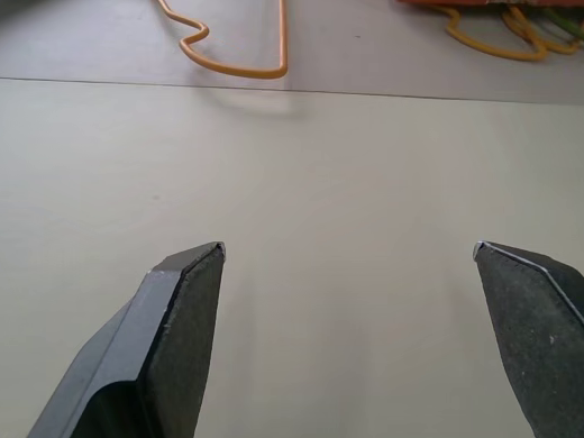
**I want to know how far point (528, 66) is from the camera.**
Estimated at 25.1 centimeters.

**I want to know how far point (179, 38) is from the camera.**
Estimated at 25.1 centimeters.

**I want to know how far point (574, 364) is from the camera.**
Estimated at 6.5 centimeters.

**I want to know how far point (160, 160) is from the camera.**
Estimated at 18.2 centimeters.

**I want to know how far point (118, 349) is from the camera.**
Estimated at 6.5 centimeters.

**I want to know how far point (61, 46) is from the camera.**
Estimated at 24.4 centimeters.

